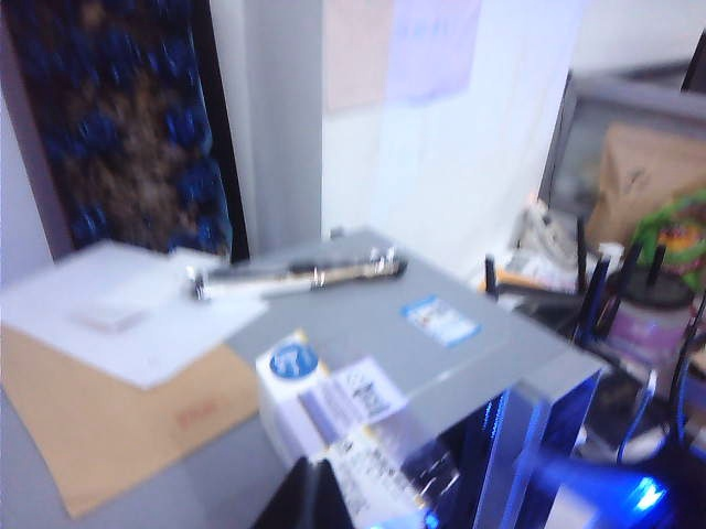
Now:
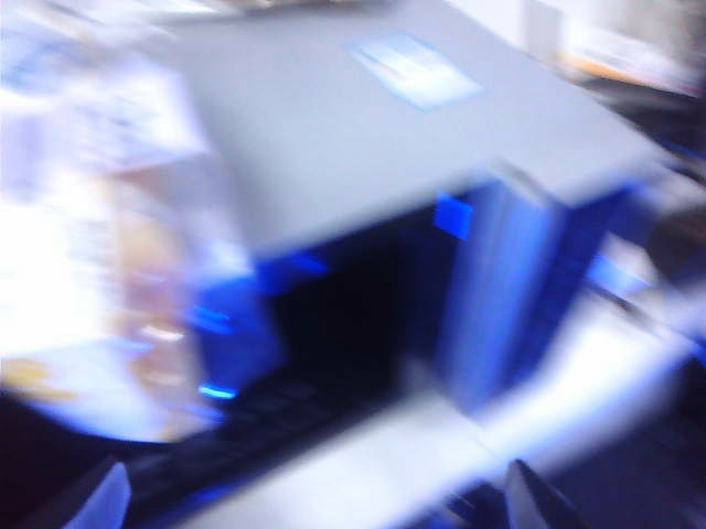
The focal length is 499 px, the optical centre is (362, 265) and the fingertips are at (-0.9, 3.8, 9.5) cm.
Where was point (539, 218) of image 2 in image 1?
[539, 412]
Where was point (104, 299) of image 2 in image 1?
[402, 490]
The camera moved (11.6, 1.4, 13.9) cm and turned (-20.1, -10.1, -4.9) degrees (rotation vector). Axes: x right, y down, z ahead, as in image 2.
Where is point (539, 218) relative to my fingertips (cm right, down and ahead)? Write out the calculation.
Same point in image 1: (539, 412)
Lens distortion: small
With the camera's turn undone = (539, 412) rotated by (20.1, 10.1, 4.9) degrees = (629, 256)
Disparity in x = 629 − 539 = 90 px
Pixels from centre = 629 − 362 = 267 px
Depth = (focal length × move right − pixels from centre × move ahead) / disparity = (499 × 11.6 − 267 × 13.9) / 90 = (5788.4 − 3711.3) / 90 = 2077.1 / 90 = 23.1 cm
Right of the camera = (x − centre x) × depth / focal length = (539 − 362) × 23.1 / 499 = 8.2 cm
Down from the camera = (y − centre y) × depth / focal length = (218 − 265) × 23.1 / 499 = -2.2 cm
From the fingertips = (right, down, depth) − fingertips = (8.2, -2.2, 23.1) − (-0.9, 3.8, 9.5) = (9.1, -6.0, 13.6) cm
Between the fingers? no
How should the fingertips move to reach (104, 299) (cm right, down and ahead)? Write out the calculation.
Same point in image 1: (402, 490)
Lens distortion: small
With the camera's turn undone = (402, 490) rotated by (20.1, 10.1, 4.9) degrees = (475, 310)
Disparity in x = 475 − 104 = 371 px
Pixels from centre = 475 − 362 = 113 px
Depth = (focal length × move right − pixels from centre × move ahead) / disparity = (499 × 11.6 − 113 × 13.9) / 371 = (5788.4 − 1570.7) / 371 = 4217.7 / 371 = 11.4 cm
Right of the camera = (x − centre x) × depth / focal length = (104 − 362) × 11.4 / 499 = -5.9 cm
Down from the camera = (y − centre y) × depth / focal length = (299 − 265) × 11.4 / 499 = 0.8 cm
From the fingertips = (right, down, depth) − fingertips = (-5.9, 0.8, 11.4) − (-0.9, 3.8, 9.5) = (-5.0, -3.0, 1.9) cm
Between the fingers? no
